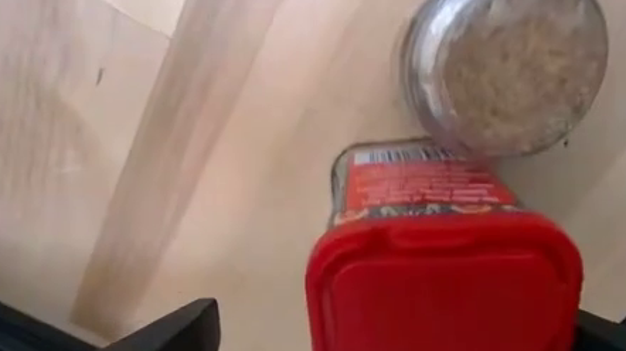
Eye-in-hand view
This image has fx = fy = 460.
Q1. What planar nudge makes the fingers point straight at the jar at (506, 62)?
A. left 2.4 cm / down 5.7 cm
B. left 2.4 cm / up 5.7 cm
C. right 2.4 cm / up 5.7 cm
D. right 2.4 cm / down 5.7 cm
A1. C

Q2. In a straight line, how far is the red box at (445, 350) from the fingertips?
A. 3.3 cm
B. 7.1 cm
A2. A

